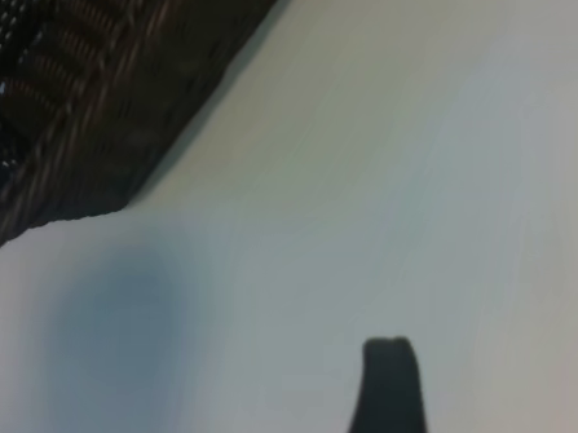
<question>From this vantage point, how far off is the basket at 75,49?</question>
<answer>The basket at 75,49 sits about 43.7 centimetres away.</answer>
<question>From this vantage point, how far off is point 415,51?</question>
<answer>Point 415,51 sits about 35.6 centimetres away.</answer>
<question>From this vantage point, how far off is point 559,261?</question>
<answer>Point 559,261 sits about 29.6 centimetres away.</answer>
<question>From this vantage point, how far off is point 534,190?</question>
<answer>Point 534,190 sits about 30.9 centimetres away.</answer>
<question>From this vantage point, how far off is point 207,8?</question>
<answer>Point 207,8 sits about 31.8 centimetres away.</answer>
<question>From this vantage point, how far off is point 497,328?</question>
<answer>Point 497,328 sits about 29.9 centimetres away.</answer>
